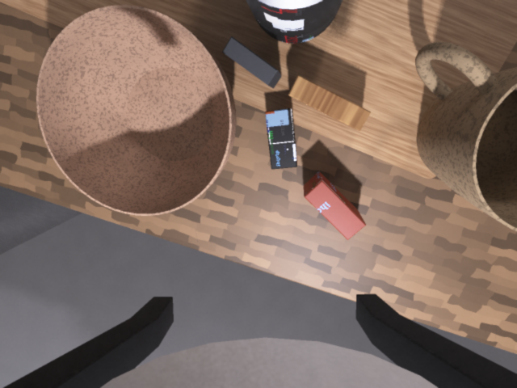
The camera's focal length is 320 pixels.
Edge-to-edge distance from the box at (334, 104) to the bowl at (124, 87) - 4.2 centimetres
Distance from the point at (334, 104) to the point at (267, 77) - 5.7 centimetres
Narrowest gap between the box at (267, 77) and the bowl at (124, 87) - 0.6 centimetres
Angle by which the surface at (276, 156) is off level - 0°
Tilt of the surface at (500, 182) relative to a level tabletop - 84°
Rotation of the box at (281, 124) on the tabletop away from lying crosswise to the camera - 83°
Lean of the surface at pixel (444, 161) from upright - 3°
